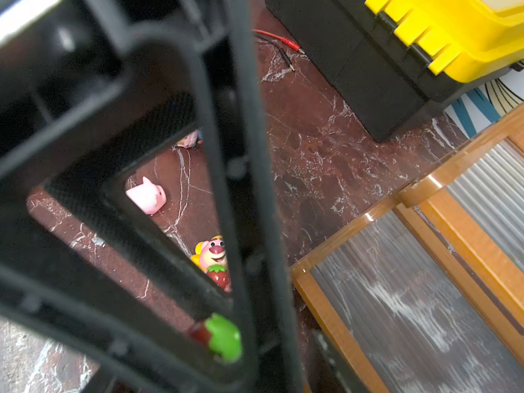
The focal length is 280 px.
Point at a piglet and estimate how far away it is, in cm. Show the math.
Position in the image: (147, 193)
Edges: (138, 185), (161, 207)
Size in the image = sqrt((161 - 138)**2 + (207 - 185)**2) = 32 px
Real size ~ 3.2 cm
Depth = focal length * real size / size in the image = 280 * 3.2 / 32 = 28.0 cm
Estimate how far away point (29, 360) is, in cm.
23.3
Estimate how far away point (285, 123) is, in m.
0.406
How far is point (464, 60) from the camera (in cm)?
28.4
